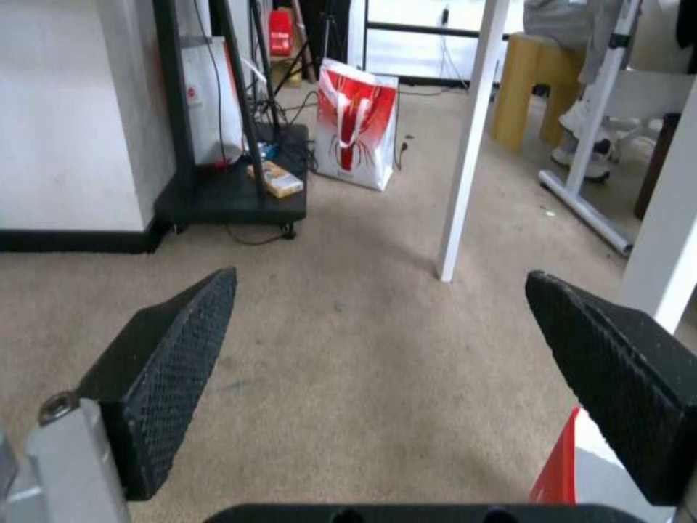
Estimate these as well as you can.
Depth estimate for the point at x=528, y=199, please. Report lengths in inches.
54.1 in.
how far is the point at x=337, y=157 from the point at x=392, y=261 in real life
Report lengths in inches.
18.6 in.
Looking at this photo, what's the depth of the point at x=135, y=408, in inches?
2.6 in.
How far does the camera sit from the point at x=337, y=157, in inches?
52.1 in.
